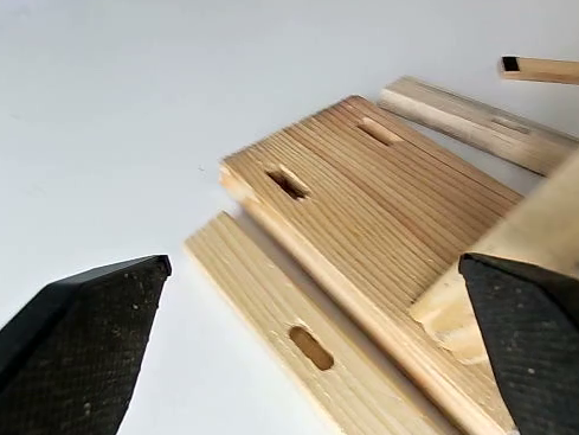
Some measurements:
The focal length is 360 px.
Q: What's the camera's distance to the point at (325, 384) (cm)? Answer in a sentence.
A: The point at (325, 384) is at a depth of 15.5 cm.
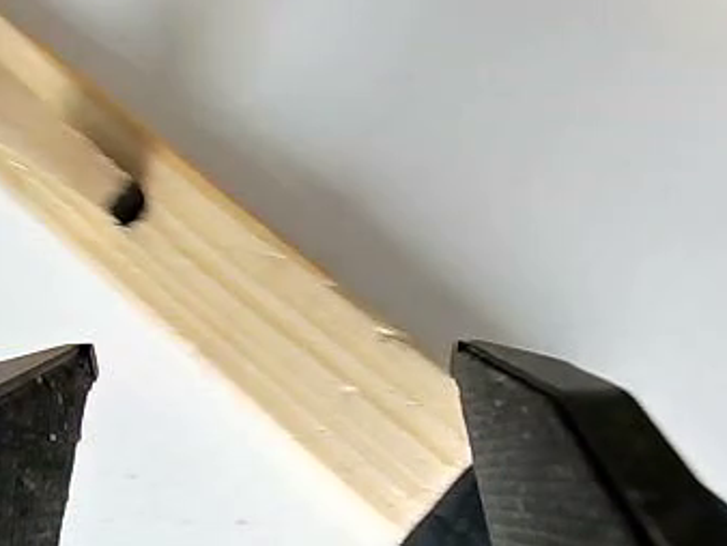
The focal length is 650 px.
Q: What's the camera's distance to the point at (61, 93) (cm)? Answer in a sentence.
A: The point at (61, 93) is at a depth of 15.1 cm.
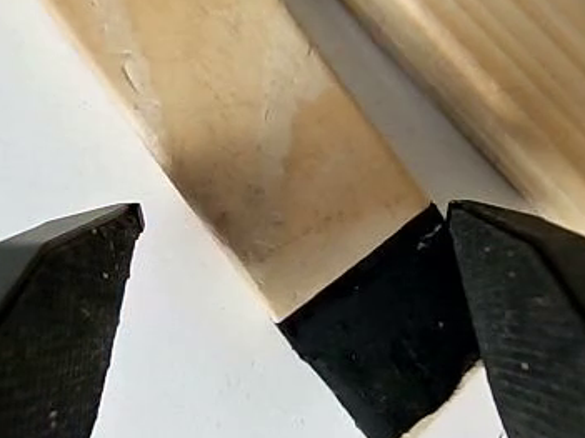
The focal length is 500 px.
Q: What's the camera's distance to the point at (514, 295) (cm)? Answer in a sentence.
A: The point at (514, 295) is at a depth of 7.6 cm.
